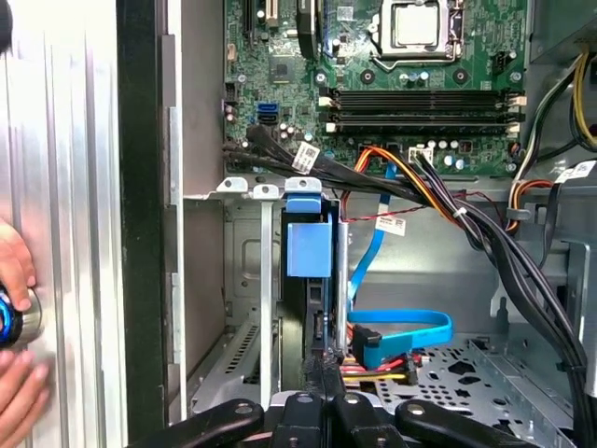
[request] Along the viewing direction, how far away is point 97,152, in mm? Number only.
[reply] 346
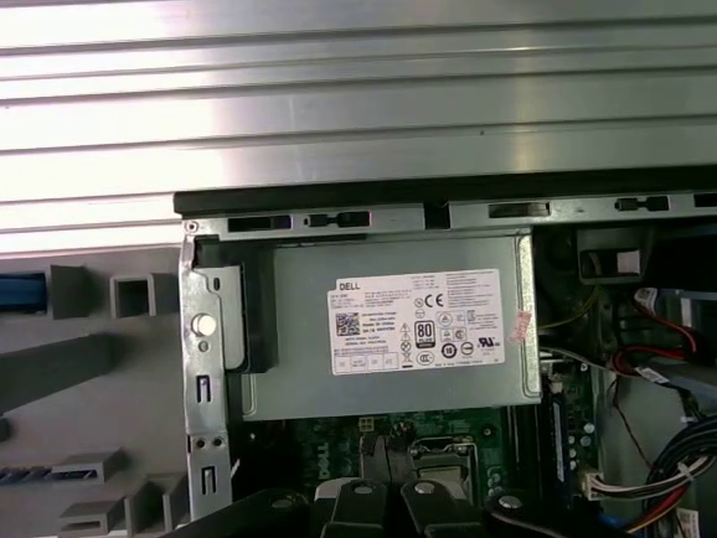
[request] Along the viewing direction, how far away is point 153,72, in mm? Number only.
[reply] 375
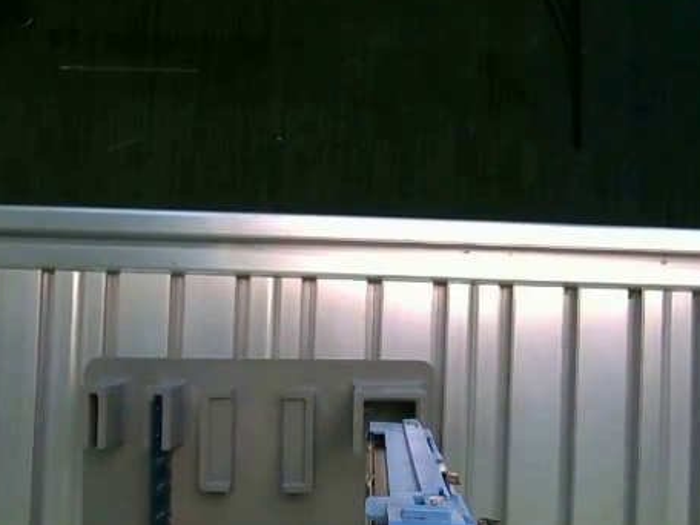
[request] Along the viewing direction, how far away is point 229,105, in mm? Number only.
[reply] 1216
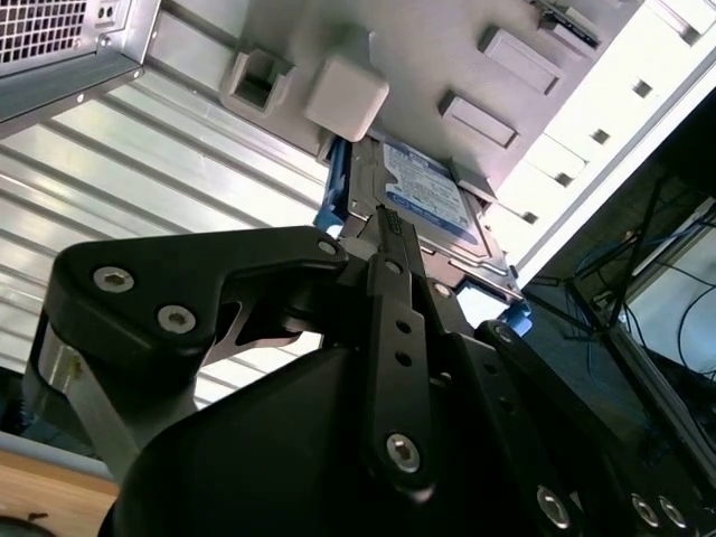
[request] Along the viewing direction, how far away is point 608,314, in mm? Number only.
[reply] 1133
